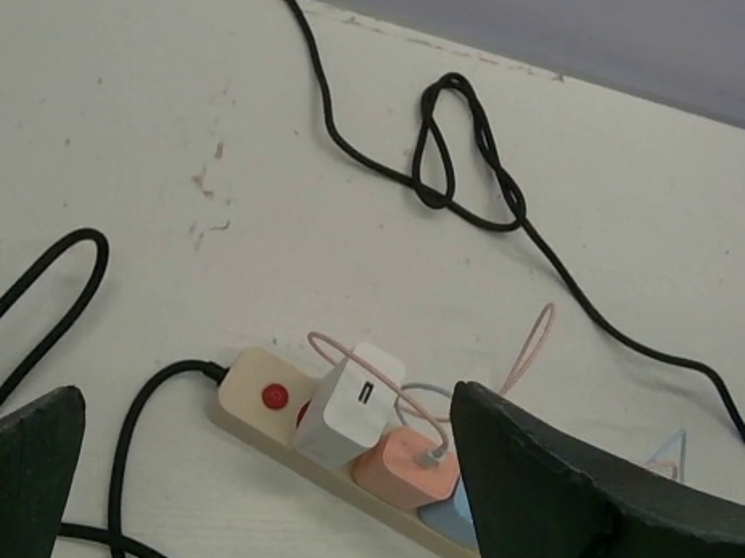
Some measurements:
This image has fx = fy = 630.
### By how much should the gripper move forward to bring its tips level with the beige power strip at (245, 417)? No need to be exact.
About 10 cm.

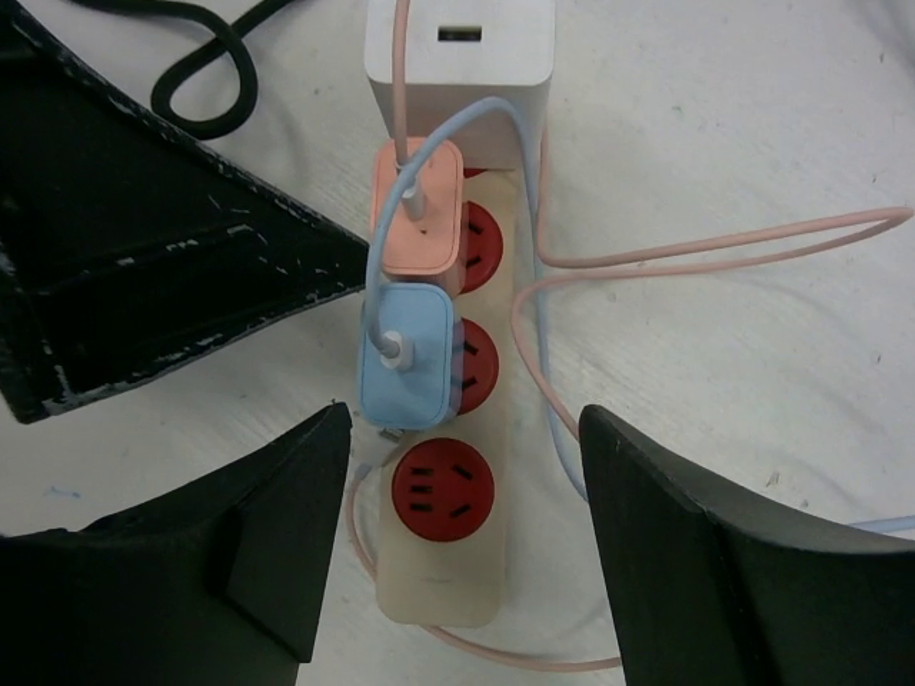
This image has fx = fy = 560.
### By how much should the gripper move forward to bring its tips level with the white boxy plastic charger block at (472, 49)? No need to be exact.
About 8 cm.

